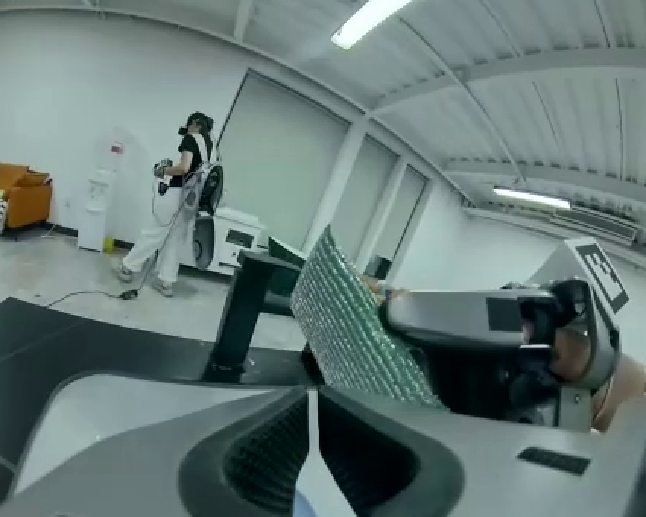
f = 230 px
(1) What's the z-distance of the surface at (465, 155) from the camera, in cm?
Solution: approx. 311.0 centimetres
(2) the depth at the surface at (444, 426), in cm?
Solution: approx. 5.9 centimetres
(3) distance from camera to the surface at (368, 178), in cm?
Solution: approx. 343.4 centimetres
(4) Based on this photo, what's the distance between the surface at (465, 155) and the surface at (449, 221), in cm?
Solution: approx. 145.2 centimetres
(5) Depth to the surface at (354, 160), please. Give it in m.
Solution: approx. 3.169 metres
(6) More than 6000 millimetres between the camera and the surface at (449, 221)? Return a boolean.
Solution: false
